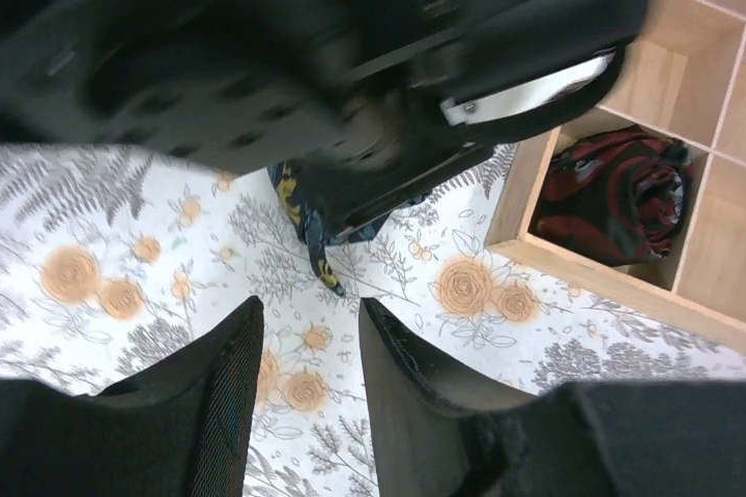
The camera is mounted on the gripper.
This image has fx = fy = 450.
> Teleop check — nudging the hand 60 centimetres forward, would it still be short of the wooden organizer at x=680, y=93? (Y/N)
N.
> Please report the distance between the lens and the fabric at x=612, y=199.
27.8 centimetres.
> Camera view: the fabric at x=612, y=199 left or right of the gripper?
Right.
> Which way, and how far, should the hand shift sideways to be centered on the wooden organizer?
Right 30.0 centimetres.
